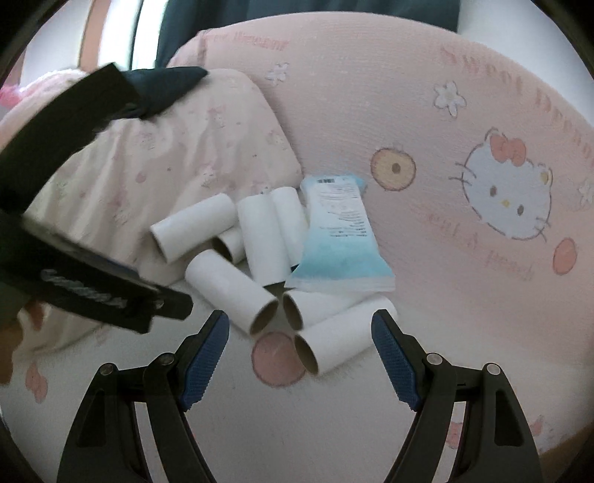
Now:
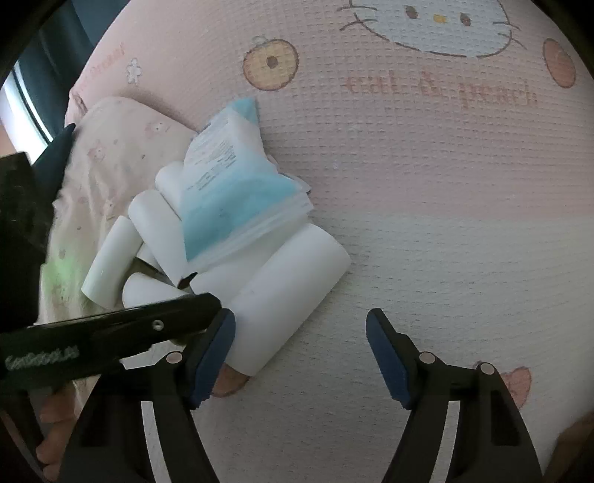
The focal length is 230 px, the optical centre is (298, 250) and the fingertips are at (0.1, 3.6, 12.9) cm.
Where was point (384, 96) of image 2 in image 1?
[445, 237]
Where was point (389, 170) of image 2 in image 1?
[423, 283]
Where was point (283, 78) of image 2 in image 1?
[396, 185]
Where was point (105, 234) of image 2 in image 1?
[199, 197]
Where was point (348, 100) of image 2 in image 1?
[424, 227]
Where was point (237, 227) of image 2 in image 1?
[349, 277]
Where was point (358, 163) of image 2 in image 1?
[407, 269]
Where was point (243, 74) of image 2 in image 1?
[371, 160]
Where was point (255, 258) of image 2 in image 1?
[345, 300]
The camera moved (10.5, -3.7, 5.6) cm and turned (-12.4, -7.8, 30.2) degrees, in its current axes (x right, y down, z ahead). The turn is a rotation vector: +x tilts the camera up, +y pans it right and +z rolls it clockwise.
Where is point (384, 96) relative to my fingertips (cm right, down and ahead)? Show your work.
Same point in image 1: (445, 237)
Lens distortion: too large to triangulate
Depth ≈ 16.4 cm
Right of the camera ≈ 7.9 cm
Down from the camera ≈ -14.0 cm
From the fingertips = (right, down, depth) − fingertips = (7.9, -14.0, 16.4) − (0.1, 3.6, 12.9) = (7.8, -17.6, 3.5) cm
If I closed now, would that point be between the fingertips? no
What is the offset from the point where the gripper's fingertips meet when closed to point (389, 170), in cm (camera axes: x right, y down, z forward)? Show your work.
Same point in image 1: (423, 283)
Lens distortion: too large to triangulate
Depth ≈ 19.2 cm
Right of the camera ≈ 8.5 cm
Down from the camera ≈ -7.5 cm
From the fingertips = (right, down, depth) − fingertips = (8.5, -7.5, 19.2) − (0.1, 3.6, 12.9) = (8.4, -11.1, 6.3) cm
If I closed now, would that point be between the fingertips? no
